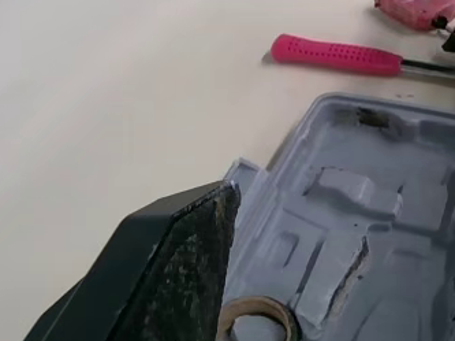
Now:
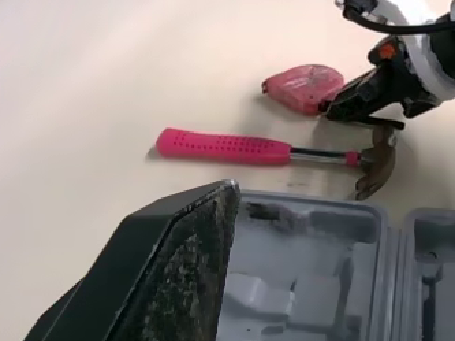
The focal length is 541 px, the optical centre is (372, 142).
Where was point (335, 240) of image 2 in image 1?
[443, 151]
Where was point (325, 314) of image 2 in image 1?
[431, 218]
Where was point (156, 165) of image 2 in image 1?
[271, 69]
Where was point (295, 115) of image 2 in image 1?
[407, 29]
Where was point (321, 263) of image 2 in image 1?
[429, 171]
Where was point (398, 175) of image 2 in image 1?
out of view
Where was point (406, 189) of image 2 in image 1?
out of view
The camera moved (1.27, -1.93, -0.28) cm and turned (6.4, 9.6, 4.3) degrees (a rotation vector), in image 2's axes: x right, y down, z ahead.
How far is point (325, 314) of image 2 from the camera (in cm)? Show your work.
In image 1: (431, 218)
Lens distortion: small
Without the rotation = (431, 218) rotated by (-6.4, -9.6, -4.3) degrees = (348, 279)
Parallax in y = 279 − 314 = -35 px
Pixels from centre = 279 − 142 = 137 px
Depth = (focal length × move down − pixels from centre × move ahead) ÷ parallax = (541 × (-1.93) − 137 × (-0.28)) ÷ (-35) = (-1044.13 − (-38.36)) ÷ (-35) = -1005.77 ÷ (-35) = 28.7 cm
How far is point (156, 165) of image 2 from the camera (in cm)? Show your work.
In image 1: (271, 69)
Lens distortion: small
Without the rotation = (271, 69) rotated by (-6.4, -9.6, -4.3) degrees = (171, 139)
Parallax in y = 139 − 165 = -26 px
Pixels from centre = 139 − 142 = -3 px
Depth = (focal length × move down − pixels from centre × move ahead) ÷ parallax = (541 × (-1.93) − (-3) × (-0.28)) ÷ (-26) = (-1044.13 − 0.84) ÷ (-26) = -1044.97 ÷ (-26) = 40.2 cm
